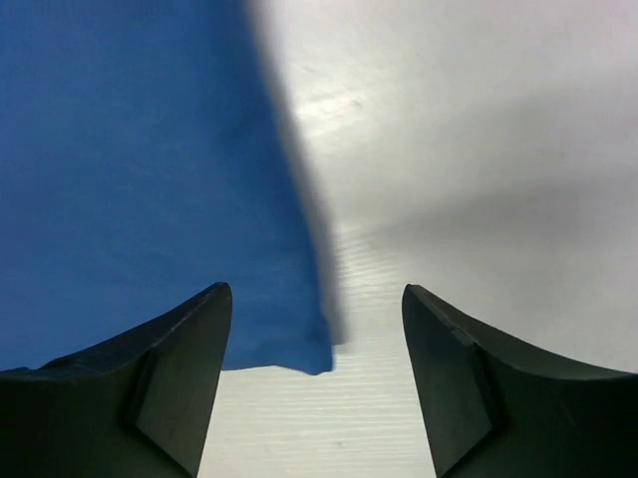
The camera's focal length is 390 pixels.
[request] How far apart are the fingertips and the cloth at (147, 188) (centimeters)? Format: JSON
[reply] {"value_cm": 14.1}
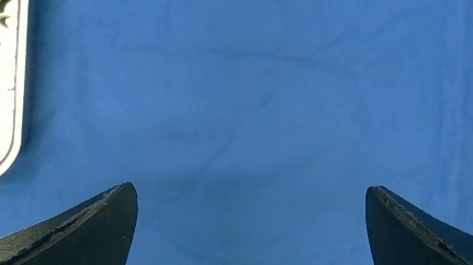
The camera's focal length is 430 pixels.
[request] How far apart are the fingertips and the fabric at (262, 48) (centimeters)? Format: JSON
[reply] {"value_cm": 19.3}
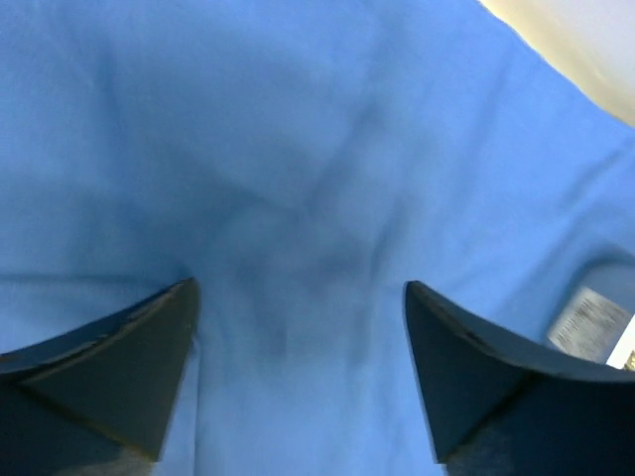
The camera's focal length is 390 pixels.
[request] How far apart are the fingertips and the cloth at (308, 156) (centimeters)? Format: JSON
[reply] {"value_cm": 5.8}
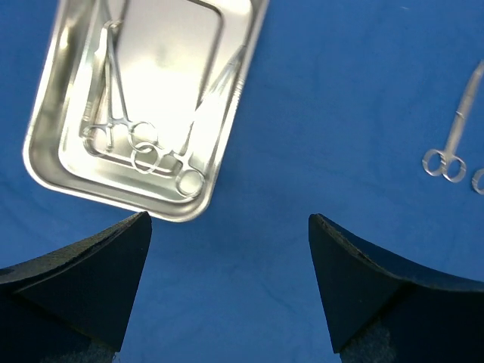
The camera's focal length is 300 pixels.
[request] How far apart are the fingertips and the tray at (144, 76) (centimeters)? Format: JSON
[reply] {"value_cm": 20.4}
